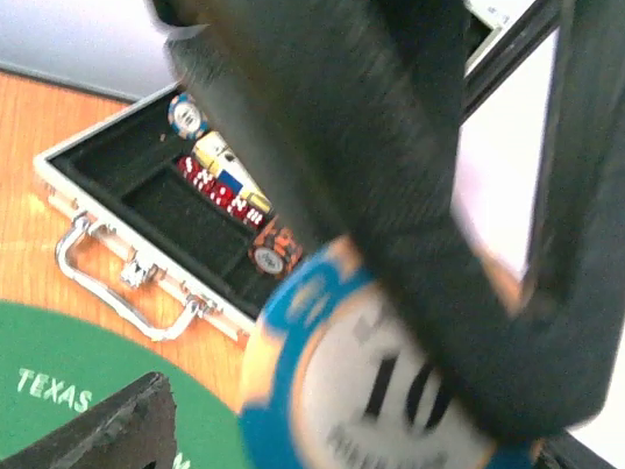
1. Estimate the camera's range to the surface at (62, 305).
30.1 cm
2. The surface at (192, 367) is how far from the camera?
32.0 cm
3. How far apart, point to point, are the surface at (12, 127) and the surface at (576, 96)?
41.2 cm
4. Between the surface at (192, 367) and the surface at (441, 211), what's the distance?
30.7 cm
5. For this image, determine the depth of the surface at (92, 307).
31.0 cm
6. whether the surface at (576, 96) is farther from the viewer than the surface at (109, 328)
(Y/N)
N
7. Find the distance between the surface at (441, 211) and the camera.
4.5 cm
8. Please give distance of the surface at (62, 305) from the surface at (92, 307).
1.8 cm
